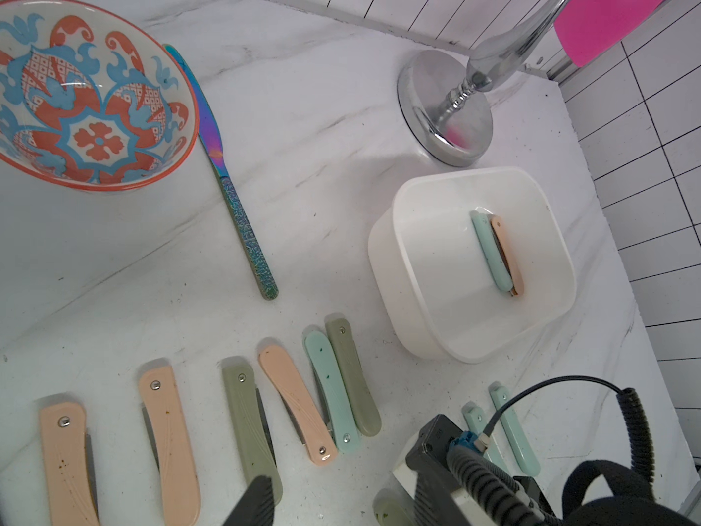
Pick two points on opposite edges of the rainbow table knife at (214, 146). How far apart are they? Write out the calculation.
Actual size ≈ 22.2 cm
Edge pixels: (177, 51), (274, 298)
Size in the image = √((274 − 177)² + (298 − 51)²) = 265 px
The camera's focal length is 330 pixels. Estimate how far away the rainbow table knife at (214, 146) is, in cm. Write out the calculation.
Depth = focal length × actual size ÷ size in the image = 330 × 22.2 ÷ 265 = 27.6 cm
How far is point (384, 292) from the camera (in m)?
0.319
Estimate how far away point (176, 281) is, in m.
0.251
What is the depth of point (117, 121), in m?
0.247
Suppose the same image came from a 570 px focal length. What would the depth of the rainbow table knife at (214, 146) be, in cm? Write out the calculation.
Depth = focal length × actual size ÷ size in the image = 570 × 22.2 ÷ 265 = 47.8 cm
